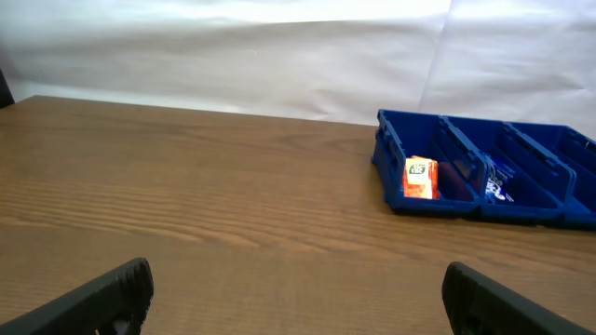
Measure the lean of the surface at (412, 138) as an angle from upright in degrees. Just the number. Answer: 3
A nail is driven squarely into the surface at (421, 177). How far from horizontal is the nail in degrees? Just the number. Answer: 44
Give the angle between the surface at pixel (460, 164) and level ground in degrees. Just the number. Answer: 88
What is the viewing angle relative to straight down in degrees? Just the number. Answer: 58
